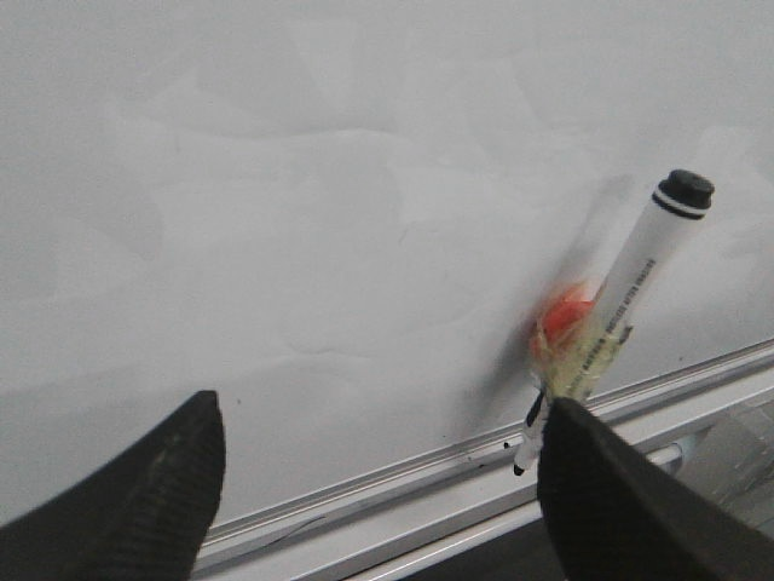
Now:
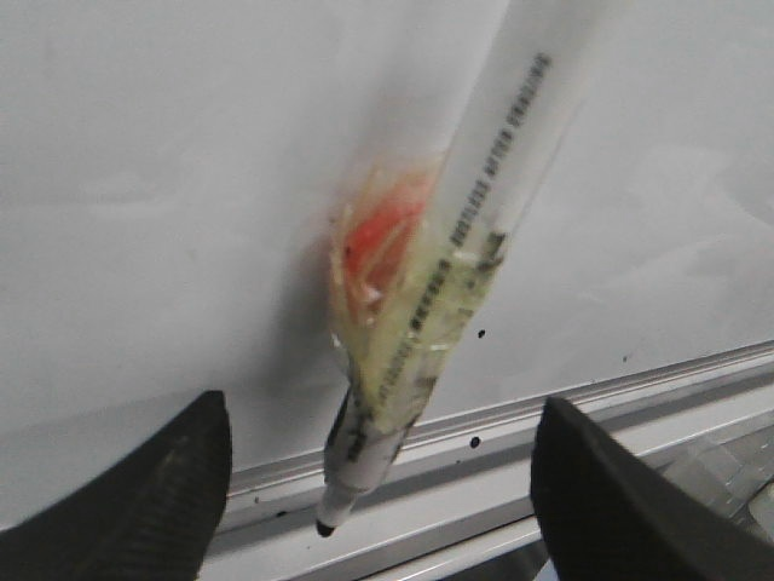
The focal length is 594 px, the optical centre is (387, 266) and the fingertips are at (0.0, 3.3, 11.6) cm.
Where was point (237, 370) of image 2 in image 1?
[475, 387]
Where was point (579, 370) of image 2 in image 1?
[652, 369]
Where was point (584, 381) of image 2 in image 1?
[655, 375]
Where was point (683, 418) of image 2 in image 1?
[724, 391]
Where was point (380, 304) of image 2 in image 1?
[565, 357]
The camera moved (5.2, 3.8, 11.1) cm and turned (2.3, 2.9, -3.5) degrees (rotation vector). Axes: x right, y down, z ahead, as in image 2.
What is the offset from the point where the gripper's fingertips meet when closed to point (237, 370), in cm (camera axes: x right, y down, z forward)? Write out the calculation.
In image 1: (475, 387)
Lens distortion: small
Corrected for the turn = (475, 387) rotated by (-2.3, -2.9, 3.5) degrees = (437, 416)
Shift in x = 437 - 237 = 200 px
Pixels from centre = 437 - 387 = 50 px
Depth = (focal length * move right - pixels from centre * move ahead) / shift = (594 * 5.2 - 50 * 11.1) / 200 = (3088.8 - 555) / 200 = 2533.8 / 200 = 12.7 cm
Right of the camera = (x - centre x) * depth / focal length = (237 - 387) * 12.7 / 594 = -3.2 cm
Down from the camera = (y - centre y) * depth / focal length = (370 - 266) * 12.7 / 594 = 2.2 cm
From the fingertips = (right, down, depth) - fingertips = (-3.2, 2.2, 12.7) - (0.0, 3.3, 11.6) = (-3.2, -1.1, 1.1) cm
Would closing now pinch that exact spot? maybe
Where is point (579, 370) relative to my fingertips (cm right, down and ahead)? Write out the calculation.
In image 1: (652, 369)
Lens distortion: small
Corrected for the turn = (652, 369) rotated by (-2.3, -2.9, 3.5) degrees = (611, 406)
Shift in y = 406 - 370 = 36 px
Pixels from centre = 406 - 266 = 140 px
Depth = (focal length * move down - pixels from centre * move ahead) / shift = (594 * 3.8 - 140 * 11.1) / 36 = (2257.2 - 1554) / 36 = 703.2 / 36 = 19.5 cm
Right of the camera = (x - centre x) * depth / focal length = (579 - 387) * 19.5 / 594 = 6.3 cm
Down from the camera = (y - centre y) * depth / focal length = (370 - 266) * 19.5 / 594 = 3.4 cm
From the fingertips = (right, down, depth) - fingertips = (6.3, 3.4, 19.5) - (0.0, 3.3, 11.6) = (6.3, 0.1, 7.9) cm
Would closing now pinch that exact spot? no
